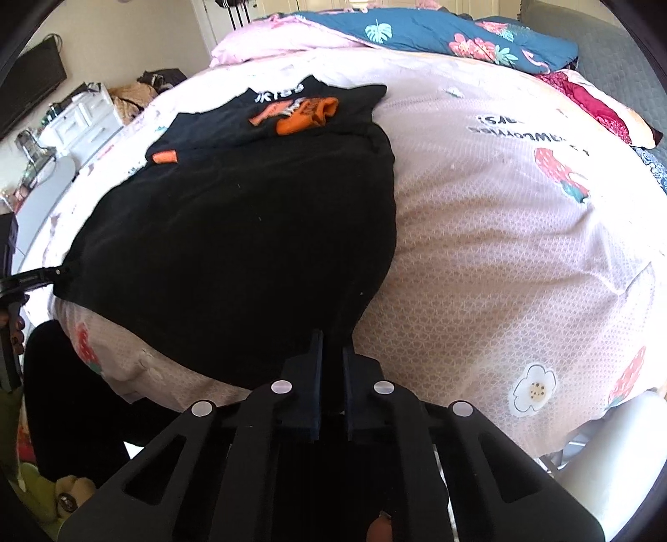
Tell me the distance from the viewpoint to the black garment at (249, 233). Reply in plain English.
The distance between the camera and the black garment at (249, 233) comes out to 17.0 centimeters.
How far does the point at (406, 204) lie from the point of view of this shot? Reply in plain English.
The distance between the lens and the point at (406, 204) is 15.9 centimeters.
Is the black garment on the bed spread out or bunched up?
It is spread out mostly flat on the bed.
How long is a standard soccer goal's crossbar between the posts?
A standard soccer goal is 7.32 metres wide between the posts.
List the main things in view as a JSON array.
["black garment", "bed", "pink patterned bedsheet", "blue floral bedding", "white drawers", "dark screen", "black gripper"]
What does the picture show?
A black gripper reaches toward a dark garment with orange details lying on a bed with a pink patterned sheet.
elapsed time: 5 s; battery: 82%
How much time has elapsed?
5 s
